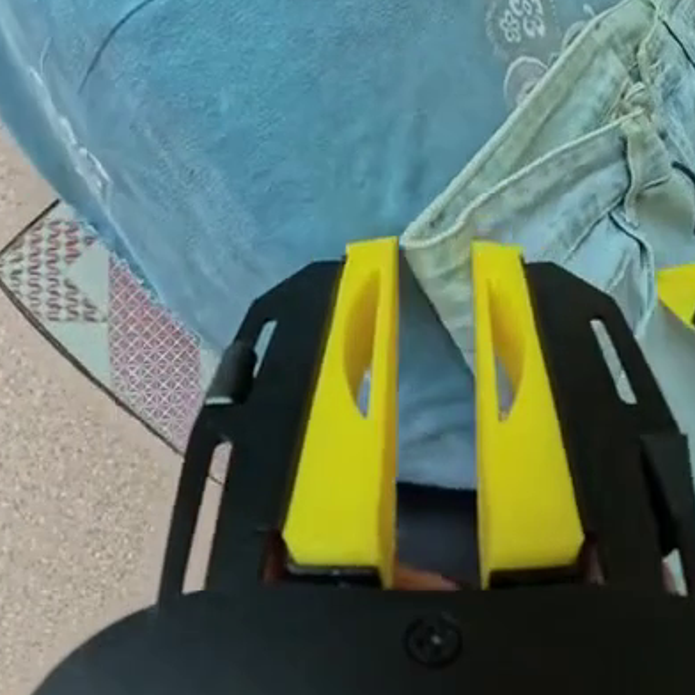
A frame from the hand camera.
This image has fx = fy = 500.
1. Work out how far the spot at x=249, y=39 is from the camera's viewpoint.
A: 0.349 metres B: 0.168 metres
B
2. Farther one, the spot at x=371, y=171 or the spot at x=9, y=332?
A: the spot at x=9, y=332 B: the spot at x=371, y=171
A
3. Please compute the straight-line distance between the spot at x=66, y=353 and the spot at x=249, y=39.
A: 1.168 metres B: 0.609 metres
B
